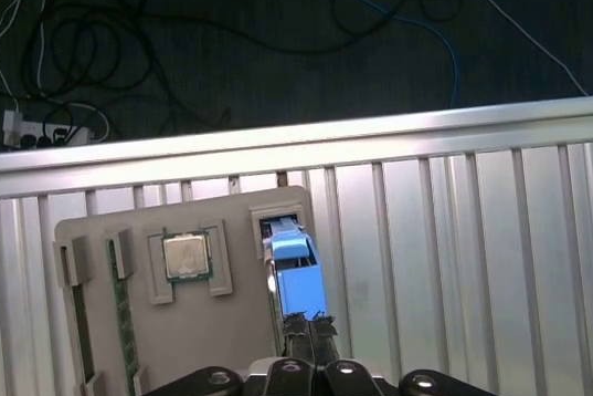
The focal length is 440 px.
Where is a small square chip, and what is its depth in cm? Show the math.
Pixel: (186, 250)
Edges: (184, 233), (189, 280)
Apparent size = √((189 − 184)² + (280 − 233)²) = 47 px
Physical size ≈ 3.7 cm
Depth = focal length × physical size ÷ apparent size = 440 × 3.7 ÷ 47 = 34.6 cm
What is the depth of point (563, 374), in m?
0.36
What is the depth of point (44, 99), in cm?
116.8
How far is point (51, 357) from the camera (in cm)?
35.3
